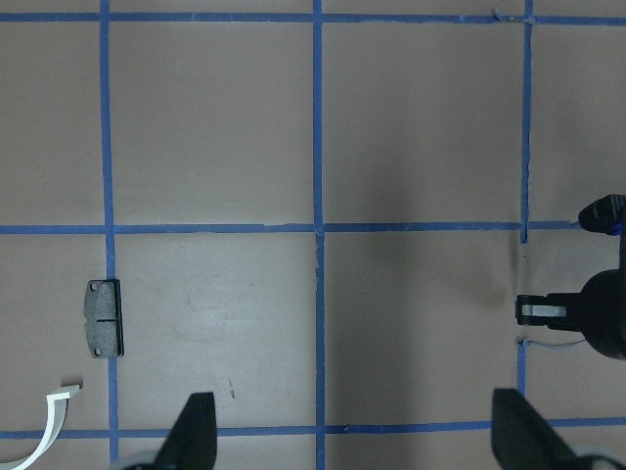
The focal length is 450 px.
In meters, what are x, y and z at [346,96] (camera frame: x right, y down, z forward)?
(0.036, -0.162, 0.523)

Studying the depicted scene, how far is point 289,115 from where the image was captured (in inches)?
20.53

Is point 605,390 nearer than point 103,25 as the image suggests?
No

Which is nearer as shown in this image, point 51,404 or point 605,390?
point 51,404

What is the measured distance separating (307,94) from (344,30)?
0.275ft

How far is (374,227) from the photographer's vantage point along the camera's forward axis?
0.530 meters

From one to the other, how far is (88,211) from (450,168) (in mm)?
420

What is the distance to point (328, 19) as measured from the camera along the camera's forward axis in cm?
51.8

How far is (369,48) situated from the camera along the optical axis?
0.521m

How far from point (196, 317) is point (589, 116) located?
1.698 ft

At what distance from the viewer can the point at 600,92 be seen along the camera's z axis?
0.531 meters

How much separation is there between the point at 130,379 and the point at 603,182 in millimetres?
602

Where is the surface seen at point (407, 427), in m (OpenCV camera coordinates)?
(0.109, 0.227, 0.541)

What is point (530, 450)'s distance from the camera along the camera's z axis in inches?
4.67

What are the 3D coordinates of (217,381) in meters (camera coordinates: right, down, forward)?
(-0.115, 0.169, 0.532)

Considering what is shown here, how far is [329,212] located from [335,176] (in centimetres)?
4.3

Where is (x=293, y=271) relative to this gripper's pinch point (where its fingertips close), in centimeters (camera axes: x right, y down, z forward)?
(-3.8, -1.7, 36.9)

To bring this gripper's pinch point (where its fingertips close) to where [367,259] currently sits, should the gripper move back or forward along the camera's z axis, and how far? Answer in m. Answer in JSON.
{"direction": "forward", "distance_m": 0.371}

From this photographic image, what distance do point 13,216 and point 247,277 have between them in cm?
27.6

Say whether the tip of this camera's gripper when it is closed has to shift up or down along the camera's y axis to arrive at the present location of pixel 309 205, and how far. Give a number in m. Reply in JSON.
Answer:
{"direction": "up", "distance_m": 0.094}

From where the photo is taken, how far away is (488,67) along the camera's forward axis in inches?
20.71

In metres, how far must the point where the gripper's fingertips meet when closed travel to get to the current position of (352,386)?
0.396

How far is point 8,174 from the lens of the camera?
514mm

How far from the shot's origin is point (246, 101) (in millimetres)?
519
